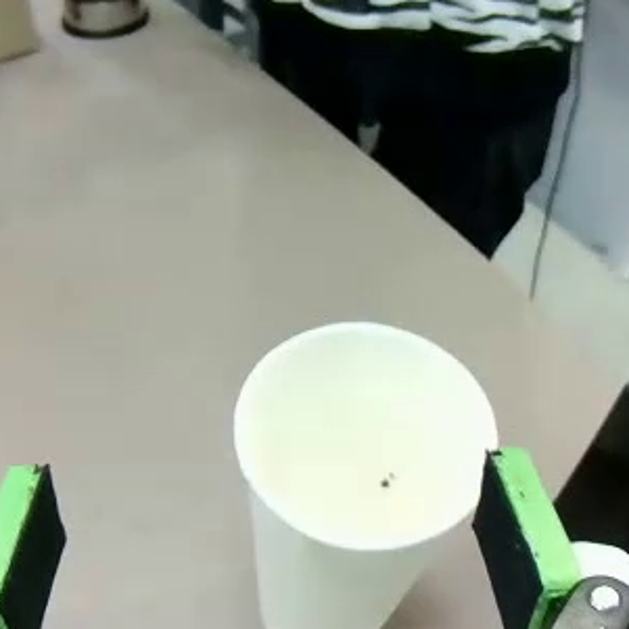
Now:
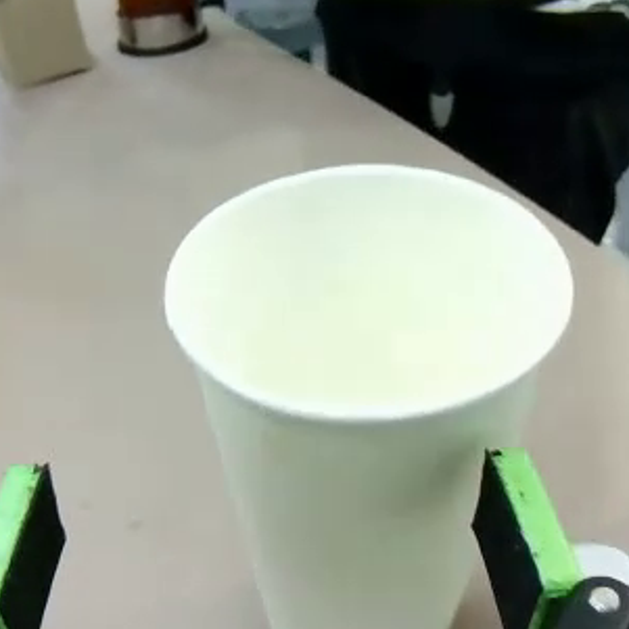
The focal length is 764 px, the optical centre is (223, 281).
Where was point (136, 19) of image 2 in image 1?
[83, 3]
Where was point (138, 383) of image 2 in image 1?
[125, 401]
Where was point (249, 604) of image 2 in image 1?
[236, 594]
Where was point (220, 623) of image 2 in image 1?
[216, 609]
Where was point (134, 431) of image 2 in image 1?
[128, 447]
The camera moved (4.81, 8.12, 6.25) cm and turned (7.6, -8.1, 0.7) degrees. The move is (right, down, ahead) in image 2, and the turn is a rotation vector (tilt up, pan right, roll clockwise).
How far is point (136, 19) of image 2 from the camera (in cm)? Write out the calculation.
Match in image 1: (83, 3)
Lens distortion: too large to triangulate
Depth ≈ 75.6 cm
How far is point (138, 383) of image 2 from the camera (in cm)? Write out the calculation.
Match in image 1: (125, 401)
Lens distortion: small
With the camera's turn undone = (125, 401) rotated by (-7.6, 8.1, -0.7) degrees = (235, 507)
Parallax in y = 507 - 383 = 124 px
Pixels from centre = 507 - 281 = 226 px
Depth = (focal length * move down - pixels from centre * move ahead) / parallax = (764 * 8.12 - 226 * 6.25) / 124 = (6203.68 - 1412.5) / 124 = 4791.18 / 124 = 38.6 cm
